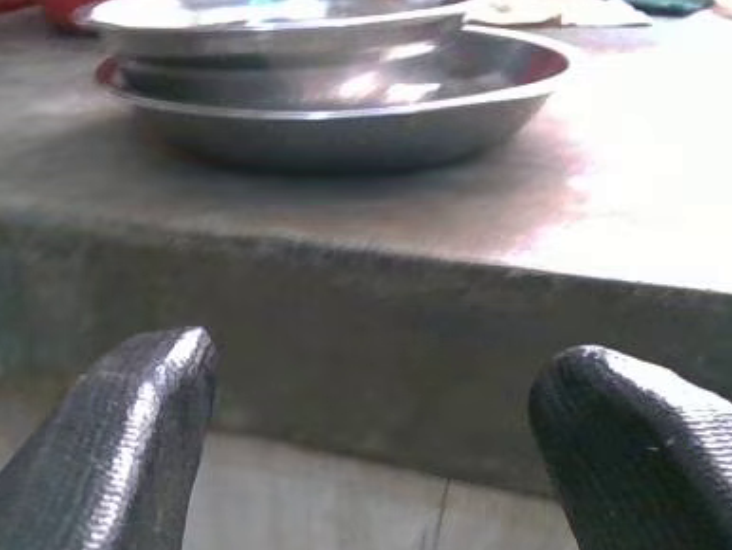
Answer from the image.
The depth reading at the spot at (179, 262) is 23 centimetres.
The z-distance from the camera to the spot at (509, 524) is 26 centimetres.
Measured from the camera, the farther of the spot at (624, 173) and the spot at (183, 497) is the spot at (624, 173).
